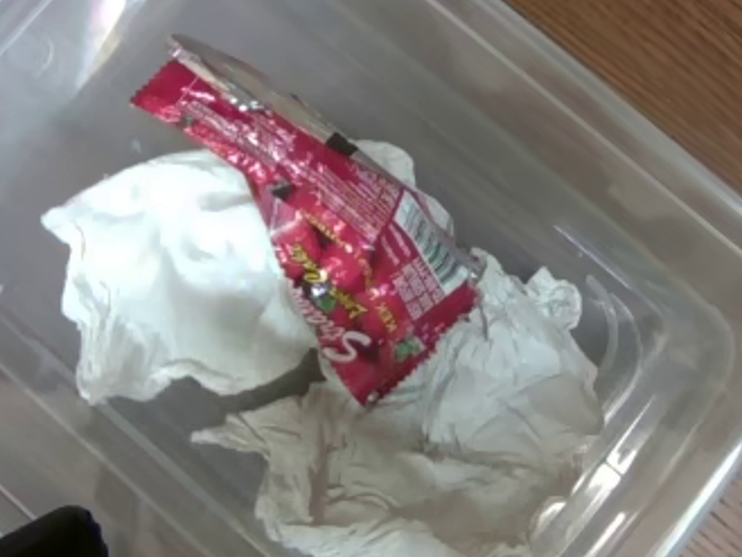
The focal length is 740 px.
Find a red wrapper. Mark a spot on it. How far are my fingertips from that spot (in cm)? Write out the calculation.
Where the fingertips would meet: pixel (448, 550), depth ~ 9.5 cm
Red wrapper: pixel (314, 228), depth ~ 25.6 cm
Forward = object depth - fingertip depth = 25.6 - 9.5 = 16.1 cm
Right of the fingertips ~ -4.8 cm
Down from the fingertips ~ -5.5 cm
Total distance = sqrt(forward**2 + right**2 + down**2) = sqrt(16.1**2 + (-4.8)**2 + (-5.5)**2) = 17.7 cm
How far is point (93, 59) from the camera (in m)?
0.296
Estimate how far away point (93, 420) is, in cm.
28.2
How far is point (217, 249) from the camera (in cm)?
26.6
